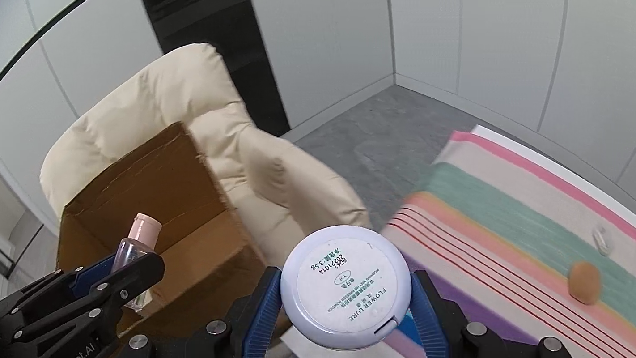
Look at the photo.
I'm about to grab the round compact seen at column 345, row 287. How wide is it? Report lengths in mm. about 55 mm
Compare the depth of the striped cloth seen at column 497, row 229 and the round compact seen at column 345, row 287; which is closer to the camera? the round compact
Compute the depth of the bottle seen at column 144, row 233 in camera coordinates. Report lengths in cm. about 14.3 cm
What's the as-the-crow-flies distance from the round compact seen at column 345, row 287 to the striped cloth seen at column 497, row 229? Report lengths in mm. about 346 mm
